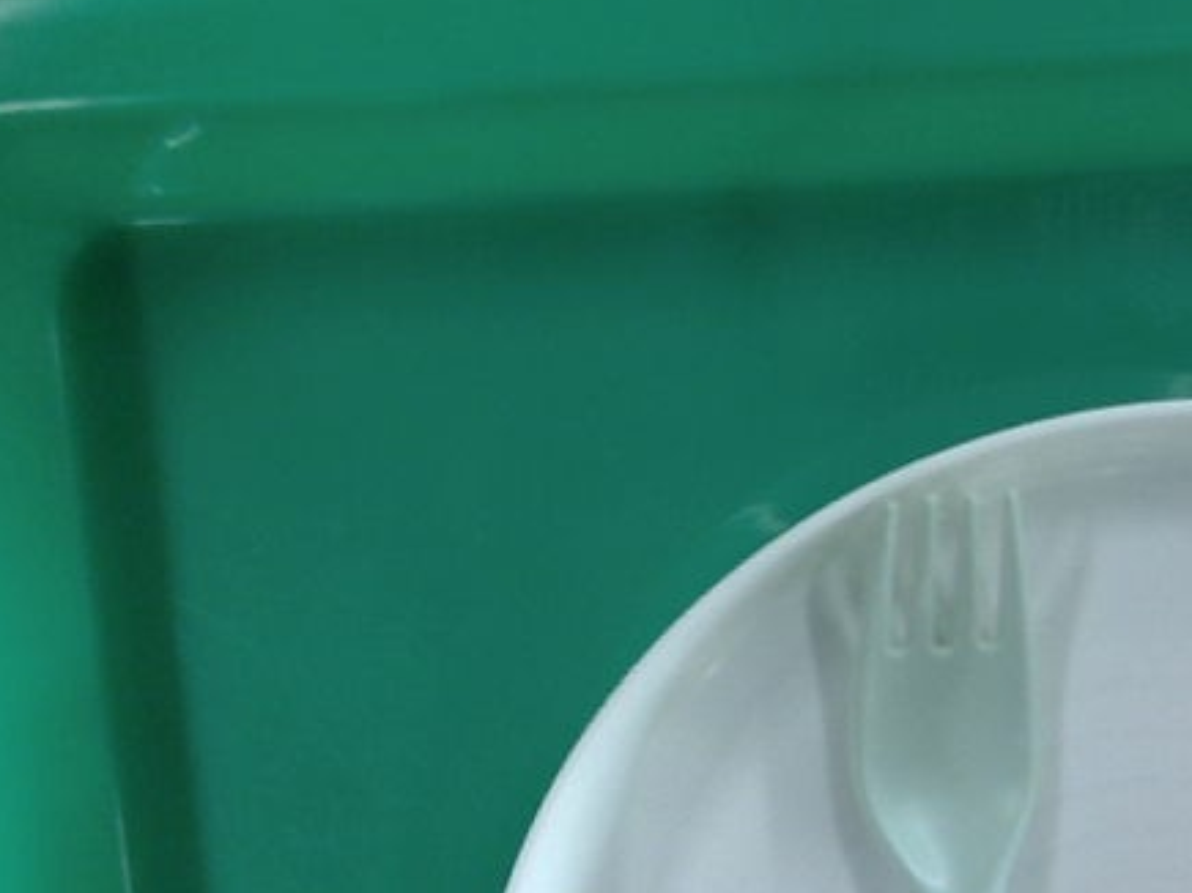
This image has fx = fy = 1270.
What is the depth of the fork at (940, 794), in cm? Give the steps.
Physical size ≈ 2.5 cm
Edges: (859, 794), (1034, 794)
Size in the image = 1034 - 859 = 175 px
Depth = focal length × physical size / size in the image = 1270 × 2.5 / 175 = 18.1 cm
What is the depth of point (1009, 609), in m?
0.175
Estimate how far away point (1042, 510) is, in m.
0.174
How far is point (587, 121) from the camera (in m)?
0.151
